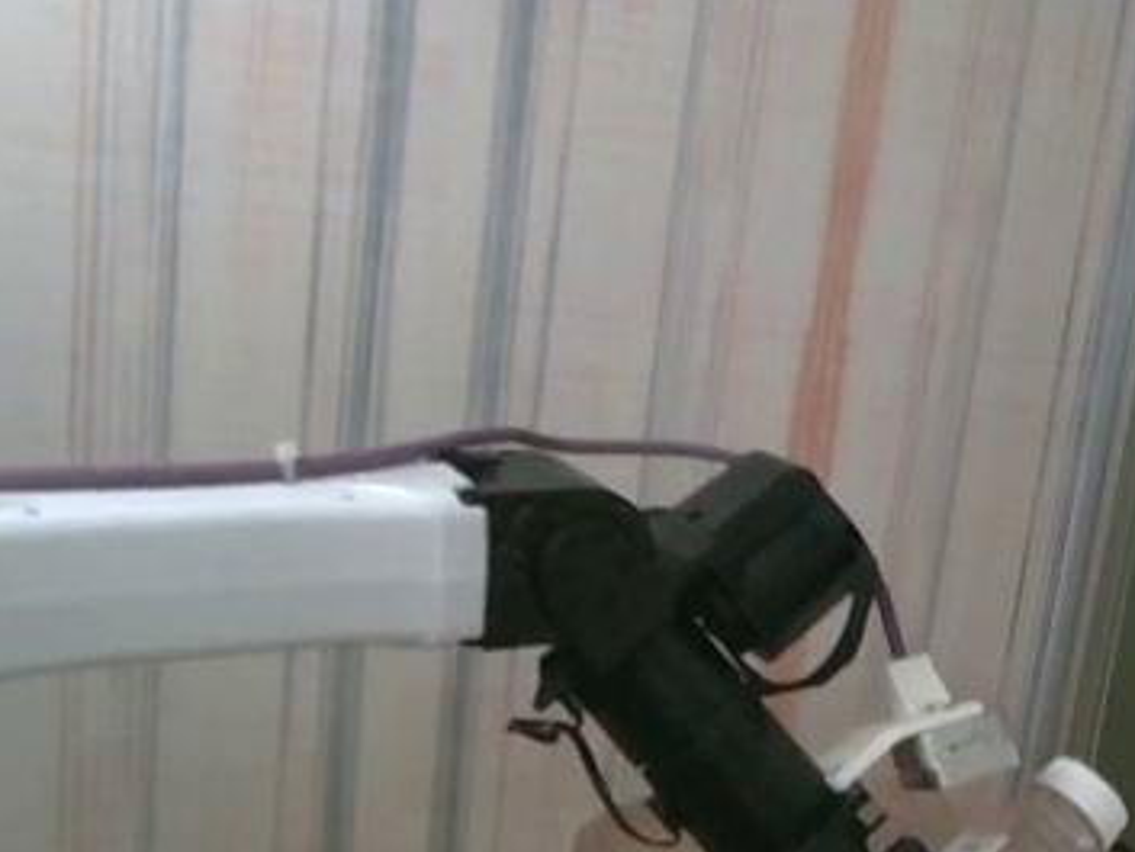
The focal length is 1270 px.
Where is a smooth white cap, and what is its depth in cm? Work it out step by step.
Position in the image: (1069, 773)
Endpoints: (1051, 762), (1121, 829)
Size in the image = sqrt((1121 - 1051)**2 + (829 - 762)**2) = 97 px
Actual size ~ 3.8 cm
Distance from the camera = focal length * actual size / size in the image = 1270 * 3.8 / 97 = 49.8 cm
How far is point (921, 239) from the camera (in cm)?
86.0
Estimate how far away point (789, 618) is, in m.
0.487
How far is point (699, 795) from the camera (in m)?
0.459
